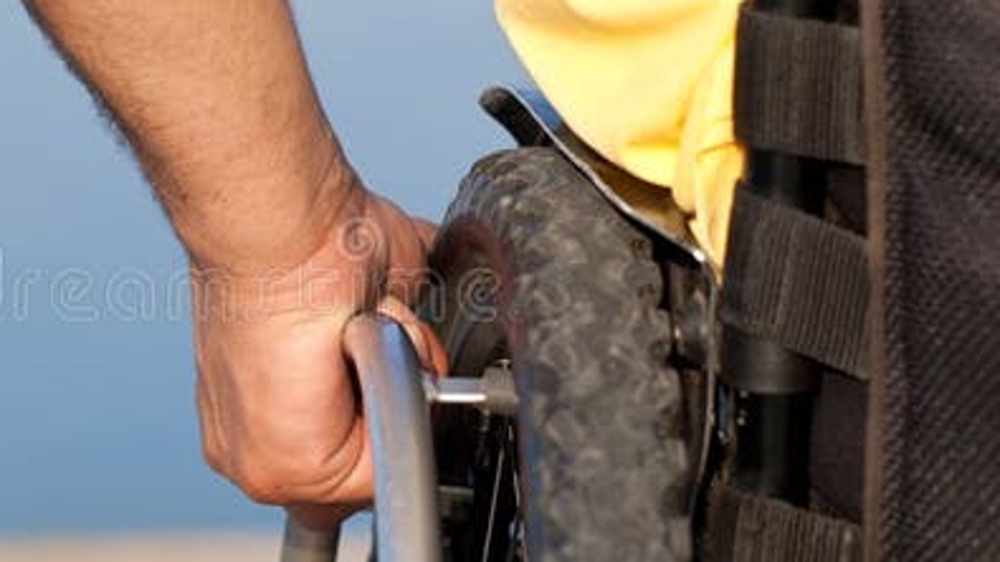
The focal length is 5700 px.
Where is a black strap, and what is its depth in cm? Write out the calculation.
Location: (798, 282)
Edge pixels: (732, 203), (867, 375)
Apparent size = √((867 - 732)² + (375 - 203)²) = 219 px
Real size ≈ 6.7 cm
Depth = focal length · real size / apparent size = 5700 · 6.7 / 219 = 174.4 cm
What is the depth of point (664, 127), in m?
1.84
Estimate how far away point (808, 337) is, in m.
1.76
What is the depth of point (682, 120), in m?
1.84
